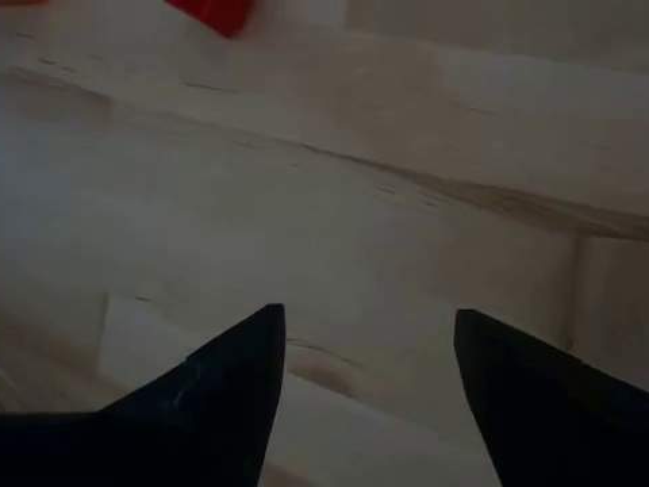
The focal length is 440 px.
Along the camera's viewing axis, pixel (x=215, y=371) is 0.07 m out.
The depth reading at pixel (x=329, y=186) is 0.17 m.
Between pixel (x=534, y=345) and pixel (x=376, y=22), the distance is 0.13 m.
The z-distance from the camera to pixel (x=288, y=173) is 0.18 m.
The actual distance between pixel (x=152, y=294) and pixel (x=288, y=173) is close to 0.09 m.
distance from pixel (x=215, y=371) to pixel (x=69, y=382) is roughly 0.20 m
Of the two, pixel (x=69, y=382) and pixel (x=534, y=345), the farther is pixel (x=69, y=382).
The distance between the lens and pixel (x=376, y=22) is 0.16 m.
